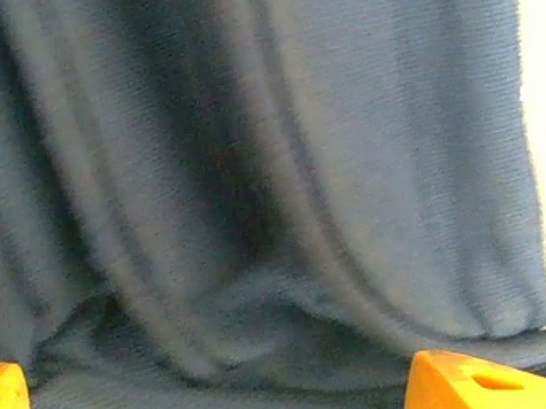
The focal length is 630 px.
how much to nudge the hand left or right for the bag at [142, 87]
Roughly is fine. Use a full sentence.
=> Lining my fingers up with the bag at [142, 87] takes a sideways move of 1 cm left.
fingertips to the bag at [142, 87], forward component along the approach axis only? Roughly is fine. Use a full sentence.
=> To be level with the bag at [142, 87], the gripper must still advance 2 cm.
